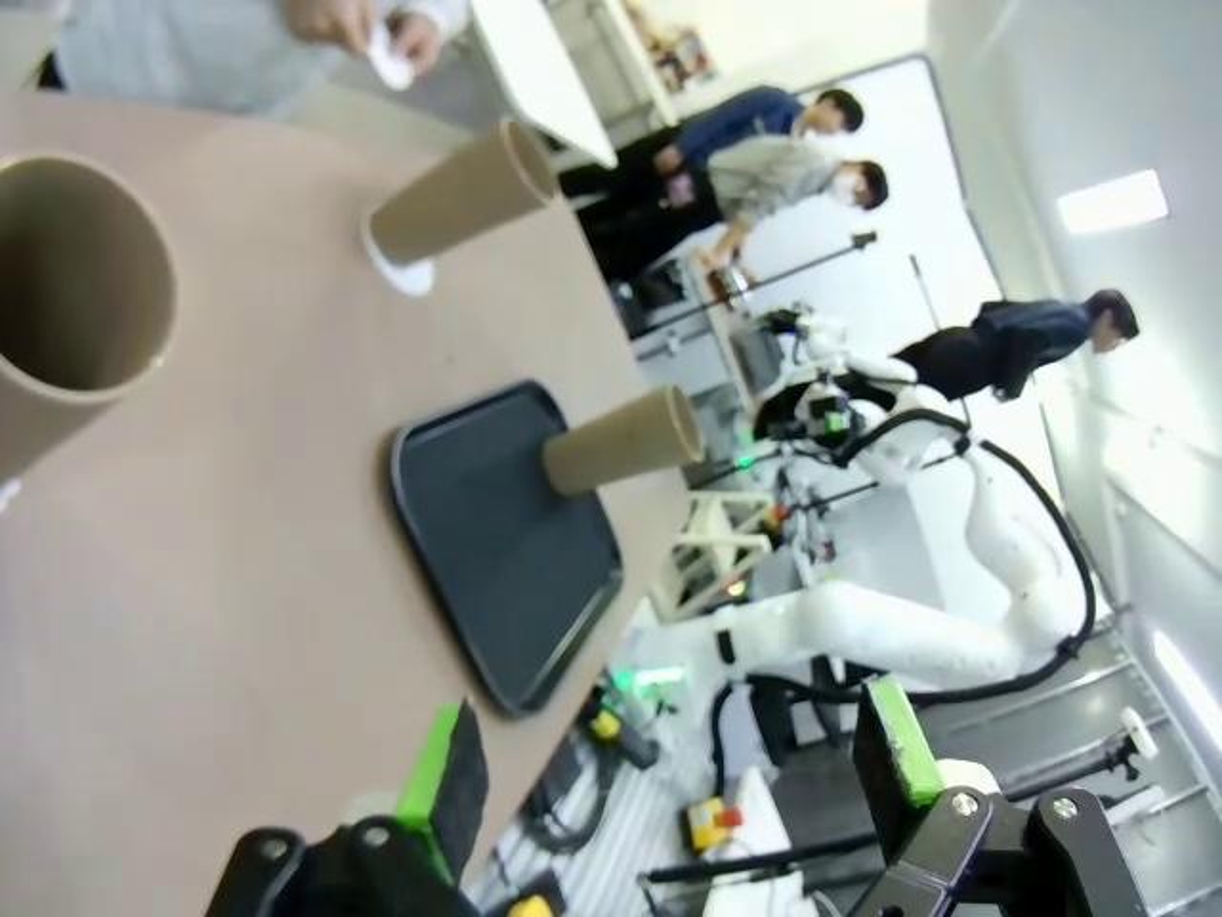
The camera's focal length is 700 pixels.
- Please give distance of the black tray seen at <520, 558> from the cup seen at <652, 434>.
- I'd say 180 millimetres.
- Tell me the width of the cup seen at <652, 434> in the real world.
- Approximately 67 millimetres.
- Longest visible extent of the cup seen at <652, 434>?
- I make the cup seen at <652, 434> about 170 millimetres.
